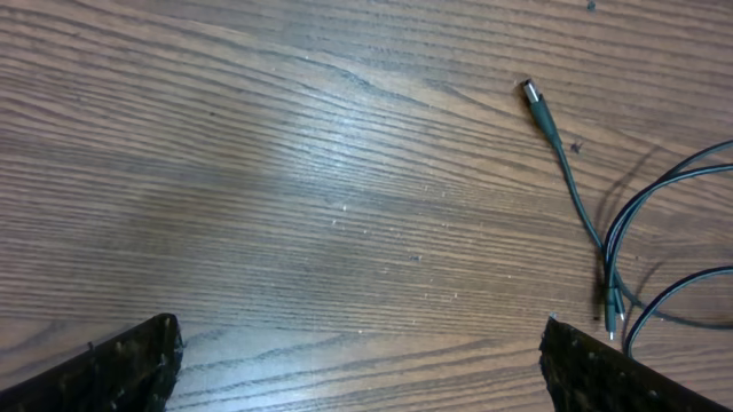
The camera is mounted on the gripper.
Pixel [607, 215] is at a depth of 276 millimetres.
The distance between the lens and pixel [449, 318] is 252 millimetres.
The vector from pixel [433, 60] to pixel [474, 282] has a length of 147 millimetres.
For pixel [203, 277] versus pixel [474, 282], closer to the camera is pixel [203, 277].
